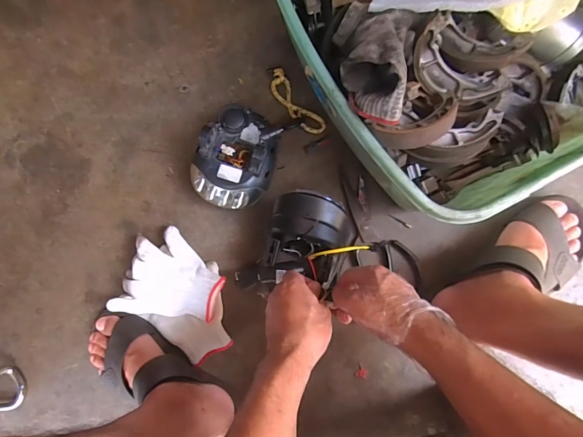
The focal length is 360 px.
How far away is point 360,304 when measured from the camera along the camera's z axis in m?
0.380

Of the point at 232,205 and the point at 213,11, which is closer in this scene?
the point at 232,205

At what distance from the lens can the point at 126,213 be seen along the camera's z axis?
1.877ft

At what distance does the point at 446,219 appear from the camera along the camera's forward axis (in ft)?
1.325

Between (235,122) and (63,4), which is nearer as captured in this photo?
(235,122)

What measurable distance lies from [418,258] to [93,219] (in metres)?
0.519

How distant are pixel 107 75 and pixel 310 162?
38.5cm

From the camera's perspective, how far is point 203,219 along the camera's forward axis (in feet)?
1.870

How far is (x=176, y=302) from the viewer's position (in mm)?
540

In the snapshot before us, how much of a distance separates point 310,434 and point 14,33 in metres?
0.842

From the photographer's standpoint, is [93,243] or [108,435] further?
[93,243]

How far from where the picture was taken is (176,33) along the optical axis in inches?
23.75

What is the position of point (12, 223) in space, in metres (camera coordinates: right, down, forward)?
(-0.479, 0.009, 0.579)

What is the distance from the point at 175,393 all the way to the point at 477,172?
49.8cm

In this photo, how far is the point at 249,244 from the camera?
56.5cm

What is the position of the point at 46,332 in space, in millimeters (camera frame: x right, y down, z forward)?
(-399, 187, 556)

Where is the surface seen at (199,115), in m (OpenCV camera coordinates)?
(-0.153, -0.170, 0.588)

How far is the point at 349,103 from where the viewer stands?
16.13 inches

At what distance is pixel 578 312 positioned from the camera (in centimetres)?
37.5

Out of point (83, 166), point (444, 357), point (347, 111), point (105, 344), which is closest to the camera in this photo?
point (444, 357)

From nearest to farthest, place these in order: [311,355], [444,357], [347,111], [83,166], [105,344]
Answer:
[444,357], [311,355], [347,111], [105,344], [83,166]

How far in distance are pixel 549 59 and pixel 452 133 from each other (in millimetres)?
168

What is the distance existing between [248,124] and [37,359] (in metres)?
0.508
